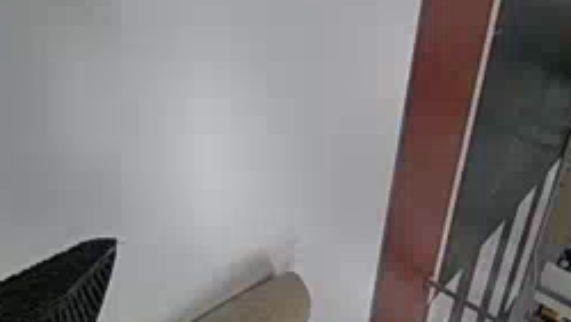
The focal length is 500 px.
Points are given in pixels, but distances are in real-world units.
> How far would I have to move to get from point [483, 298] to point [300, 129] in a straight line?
Around 5368 mm
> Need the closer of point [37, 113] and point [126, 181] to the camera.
Point [37, 113]
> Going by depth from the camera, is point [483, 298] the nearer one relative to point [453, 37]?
Nope
